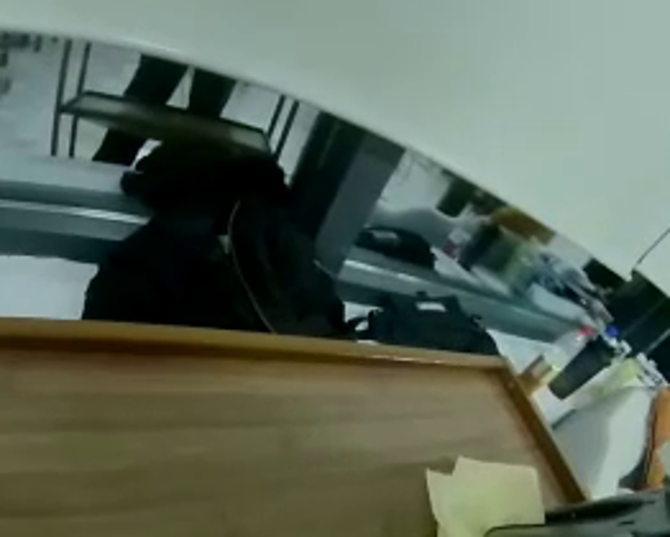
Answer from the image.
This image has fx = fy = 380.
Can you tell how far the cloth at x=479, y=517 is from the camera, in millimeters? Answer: 183
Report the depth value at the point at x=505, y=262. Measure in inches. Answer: 57.4
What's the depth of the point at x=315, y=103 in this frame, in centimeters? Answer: 52.0
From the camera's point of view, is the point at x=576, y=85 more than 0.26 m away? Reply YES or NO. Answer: YES
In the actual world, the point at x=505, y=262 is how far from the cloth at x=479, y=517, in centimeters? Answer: 141.1
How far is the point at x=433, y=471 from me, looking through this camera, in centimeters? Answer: 21.5
